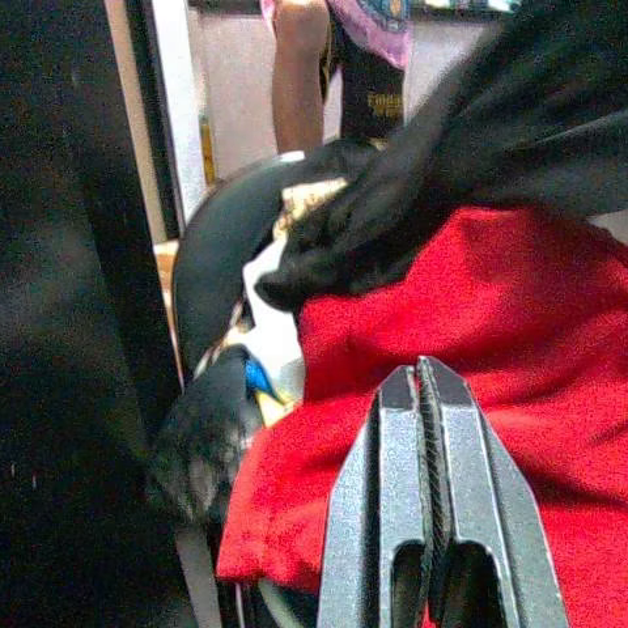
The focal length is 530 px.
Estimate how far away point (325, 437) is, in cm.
21.8
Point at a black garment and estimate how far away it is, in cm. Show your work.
Pixel: (556, 114)
Endpoints: (443, 80), (578, 215)
Apparent span = sqrt((578 - 443)^2 + (215 - 80)^2) = 191 px
Real span ≈ 7.4 cm
Depth = focal length * real span / apparent span = 530 * 7.4 / 191 = 20.5 cm
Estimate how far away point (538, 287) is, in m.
0.205
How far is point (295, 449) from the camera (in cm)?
22.3
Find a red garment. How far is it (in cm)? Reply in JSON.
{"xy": [616, 380], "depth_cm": 19.5}
